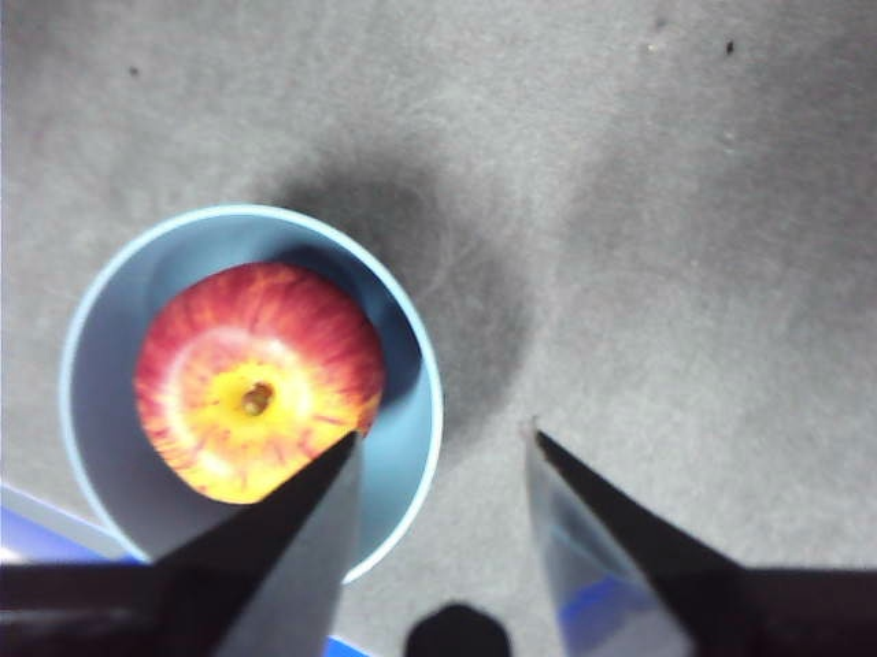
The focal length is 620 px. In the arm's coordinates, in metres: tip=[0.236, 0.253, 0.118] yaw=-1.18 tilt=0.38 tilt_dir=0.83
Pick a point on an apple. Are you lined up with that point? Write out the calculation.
Apple: pixel (261, 370)
Going straight down, the gripper lands at: (499, 399)
Error right in the picture ≈ -0.064 m
Error up in the picture ≈ 0.015 m
Picture right, in the arm's axes = (cos(yaw), sin(yaw)) = (cos(-1.18), sin(-1.18)) = (0.381, -0.925)
Picture up, in the arm's axes = (-sin(yaw), cos(yaw)) = (0.925, 0.381)
Move = error right × picture right + error up × picture up = -0.064 × (0.381, -0.925) + 0.015 × (0.925, 0.381) = (-0.011, 0.065) m
Target = tip + move = (0.236, 0.253) + (-0.011, 0.065) = (0.225, 0.318) m
Distance to move = √((-0.011)² + 0.065²) = 0.066 m
Lined up (within 0.02 m)? 0.066 ≥ 0.02, so no
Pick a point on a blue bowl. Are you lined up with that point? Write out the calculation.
Blue bowl: pixel (147, 507)
Going straight down, the gripper lands at: (499, 399)
Error right in the picture ≈ -0.114 m
Error up in the picture ≈ -0.034 m
Picture right, in the arm's axes = (cos(yaw), sin(yaw)) = (cos(-1.18), sin(-1.18)) = (0.381, -0.925)
Picture up, in the arm's axes = (-sin(yaw), cos(yaw)) = (0.925, 0.381)
Move = error right × picture right + error up × picture up = -0.114 × (0.381, -0.925) + (-0.034) × (0.925, 0.381) = (-0.075, 0.092) m
Target = tip + move = (0.236, 0.253) + (-0.075, 0.092) = (0.161, 0.345) m
Distance to move = √((-0.075)² + 0.092²) = 0.119 m
Lined up (within 0.02 m)? 0.119 ≥ 0.02, so no
